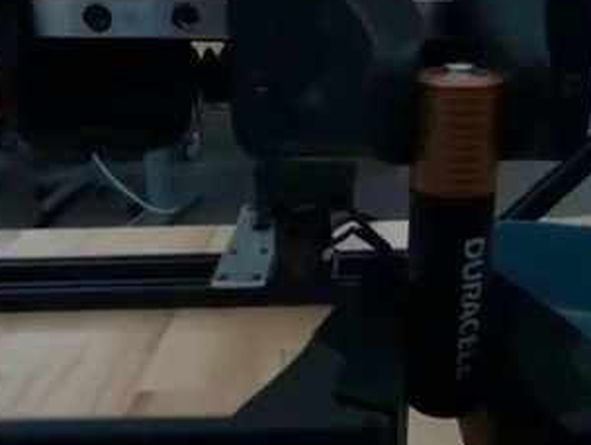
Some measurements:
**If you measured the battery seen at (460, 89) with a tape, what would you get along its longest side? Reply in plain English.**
Looks like 4.5 centimeters.

